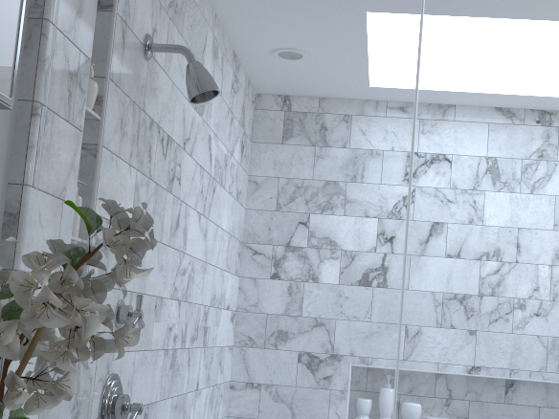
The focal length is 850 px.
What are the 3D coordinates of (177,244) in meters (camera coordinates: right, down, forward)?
(-0.66, 0.23, 5.55)

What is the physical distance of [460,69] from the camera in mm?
6659

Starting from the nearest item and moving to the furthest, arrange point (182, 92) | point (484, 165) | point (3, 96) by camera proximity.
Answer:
point (3, 96) → point (182, 92) → point (484, 165)

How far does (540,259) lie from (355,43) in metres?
2.11

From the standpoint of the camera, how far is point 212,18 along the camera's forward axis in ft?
21.3

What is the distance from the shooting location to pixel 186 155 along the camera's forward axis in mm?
5880

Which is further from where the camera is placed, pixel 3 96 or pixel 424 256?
pixel 424 256

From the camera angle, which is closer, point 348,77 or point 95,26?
point 95,26

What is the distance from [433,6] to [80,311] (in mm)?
5408

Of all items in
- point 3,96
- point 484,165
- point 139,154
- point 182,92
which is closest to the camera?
point 3,96

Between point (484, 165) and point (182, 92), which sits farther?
point (484, 165)

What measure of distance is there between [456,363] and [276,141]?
2357 mm

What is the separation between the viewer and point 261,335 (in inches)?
240

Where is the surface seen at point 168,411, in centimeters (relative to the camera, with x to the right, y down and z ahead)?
(-65, 120, 500)

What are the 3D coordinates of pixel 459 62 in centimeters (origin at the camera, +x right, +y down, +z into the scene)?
(142, -116, 669)

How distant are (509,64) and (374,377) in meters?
2.68

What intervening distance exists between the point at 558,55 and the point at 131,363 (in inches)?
159

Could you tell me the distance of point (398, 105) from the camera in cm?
681

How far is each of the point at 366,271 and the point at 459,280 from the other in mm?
680

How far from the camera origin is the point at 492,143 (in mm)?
6500

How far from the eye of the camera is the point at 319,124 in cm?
687

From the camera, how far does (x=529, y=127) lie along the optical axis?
21.3 ft

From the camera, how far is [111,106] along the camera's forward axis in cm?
550
